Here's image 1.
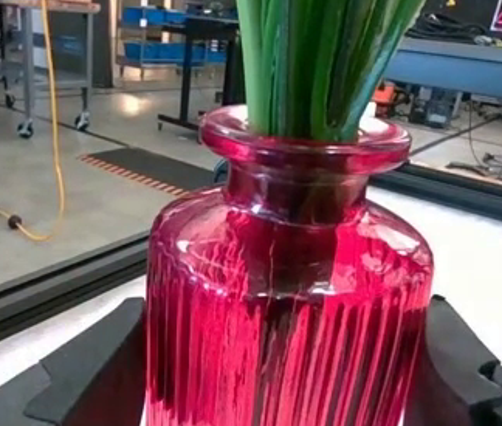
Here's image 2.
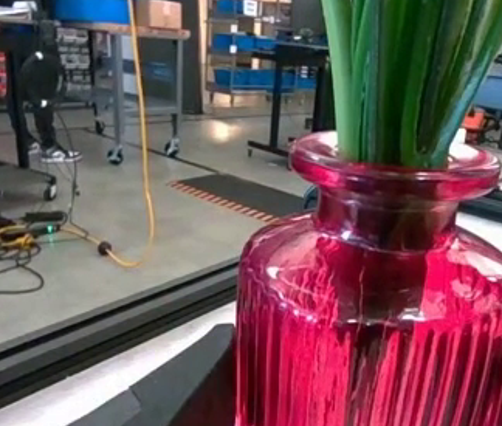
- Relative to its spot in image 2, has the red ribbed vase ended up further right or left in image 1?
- Left.
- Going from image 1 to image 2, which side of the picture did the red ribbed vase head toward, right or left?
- Right.
